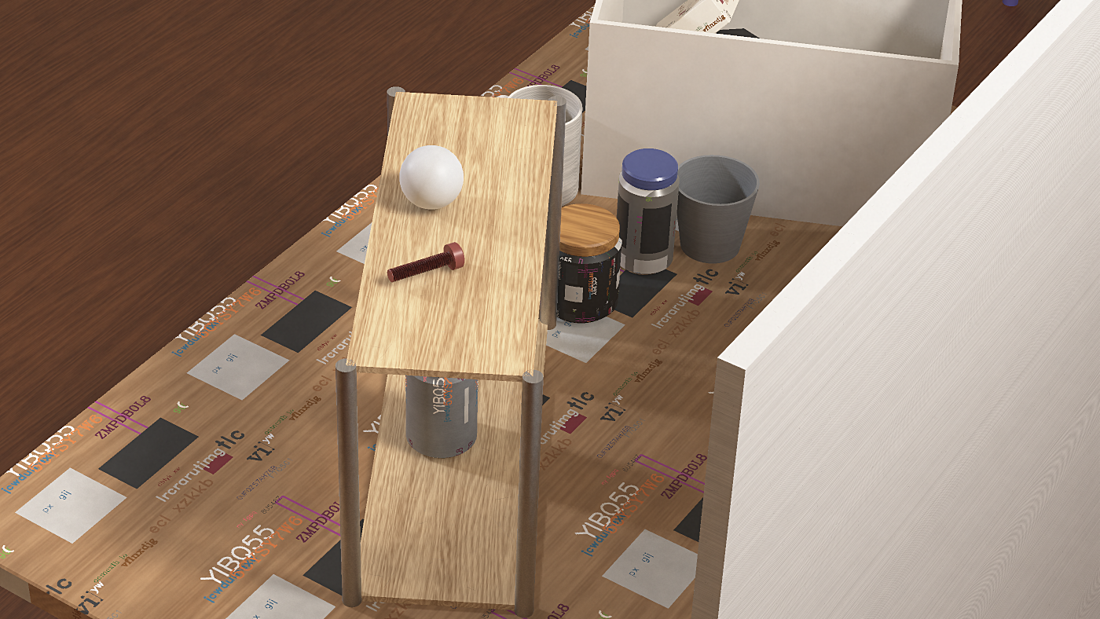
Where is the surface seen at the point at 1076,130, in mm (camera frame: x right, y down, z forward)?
(424, -145, 1927)

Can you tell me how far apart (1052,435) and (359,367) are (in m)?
0.712

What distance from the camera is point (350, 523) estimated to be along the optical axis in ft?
6.742

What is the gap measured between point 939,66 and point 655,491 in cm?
54.8

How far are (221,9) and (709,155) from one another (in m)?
1.848

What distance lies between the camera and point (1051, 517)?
2.410 meters

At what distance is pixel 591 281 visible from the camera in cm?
240.0

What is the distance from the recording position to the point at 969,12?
13.978ft

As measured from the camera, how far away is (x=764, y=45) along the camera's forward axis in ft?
8.066

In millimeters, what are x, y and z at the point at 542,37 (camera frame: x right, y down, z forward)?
(-13, -472, 4149)

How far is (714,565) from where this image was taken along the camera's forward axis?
1.584 meters

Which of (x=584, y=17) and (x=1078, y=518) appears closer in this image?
(x=1078, y=518)

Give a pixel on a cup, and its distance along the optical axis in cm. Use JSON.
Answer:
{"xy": [714, 206], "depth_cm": 246.2}

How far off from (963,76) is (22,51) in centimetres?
160.5

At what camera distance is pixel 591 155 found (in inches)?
101.57

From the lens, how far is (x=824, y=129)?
251.0cm

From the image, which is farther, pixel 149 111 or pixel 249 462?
pixel 149 111

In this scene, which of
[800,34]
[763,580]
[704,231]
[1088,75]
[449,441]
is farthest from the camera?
[800,34]
